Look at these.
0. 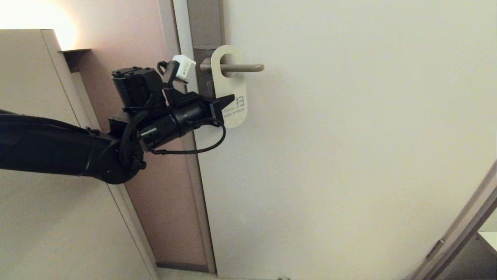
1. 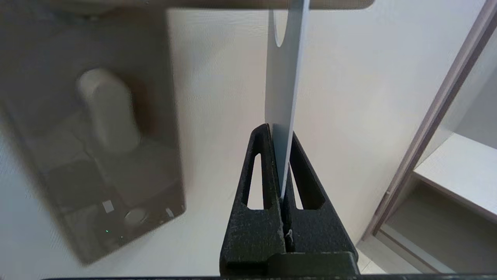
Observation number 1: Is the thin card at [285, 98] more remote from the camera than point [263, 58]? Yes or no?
No
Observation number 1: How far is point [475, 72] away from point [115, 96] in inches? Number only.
40.4
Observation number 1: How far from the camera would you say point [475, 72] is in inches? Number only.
30.7
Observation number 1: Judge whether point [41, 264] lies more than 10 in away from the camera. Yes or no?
No
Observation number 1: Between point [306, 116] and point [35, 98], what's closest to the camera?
point [35, 98]
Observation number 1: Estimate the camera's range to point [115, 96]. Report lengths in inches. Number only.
5.9
